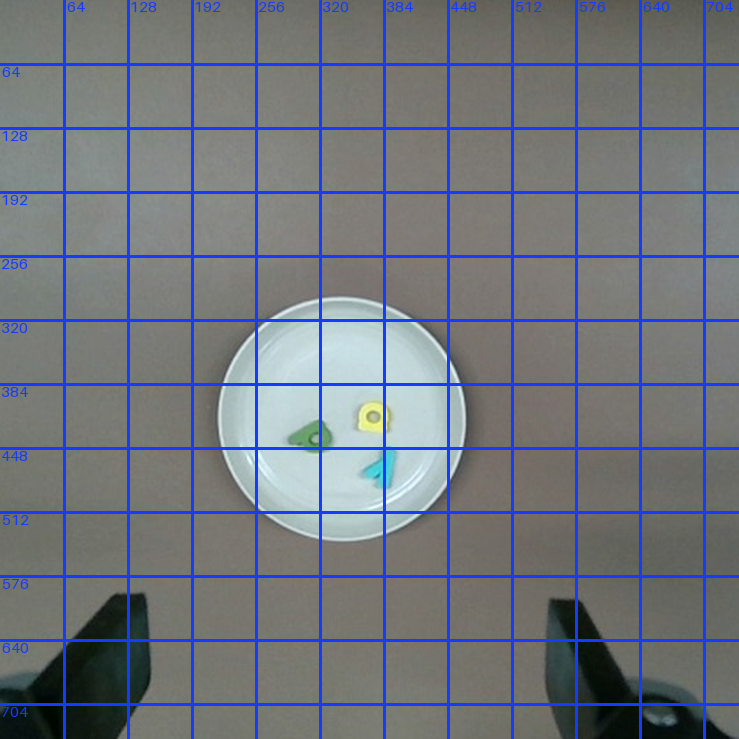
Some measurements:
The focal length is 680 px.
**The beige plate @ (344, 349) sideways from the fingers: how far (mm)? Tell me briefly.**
Probably 30 mm to the left.

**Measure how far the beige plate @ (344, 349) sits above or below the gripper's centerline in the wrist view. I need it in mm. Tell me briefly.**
Move 28 mm up.

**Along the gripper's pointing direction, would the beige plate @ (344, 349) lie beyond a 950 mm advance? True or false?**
false

